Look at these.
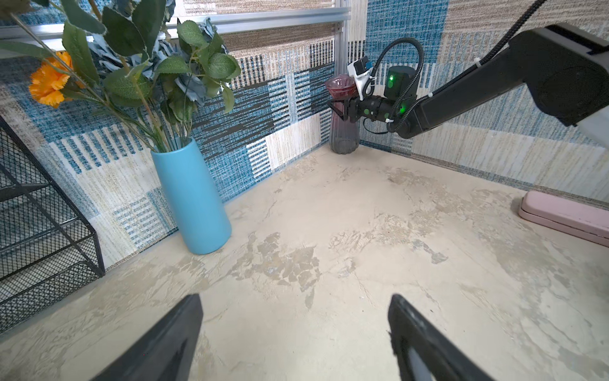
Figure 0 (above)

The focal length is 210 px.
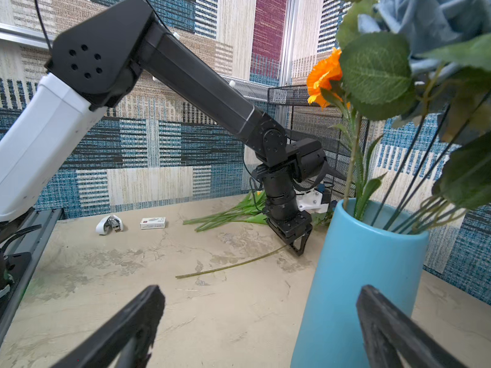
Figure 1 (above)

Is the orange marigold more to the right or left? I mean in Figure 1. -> Right.
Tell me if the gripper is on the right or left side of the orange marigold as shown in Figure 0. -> Right.
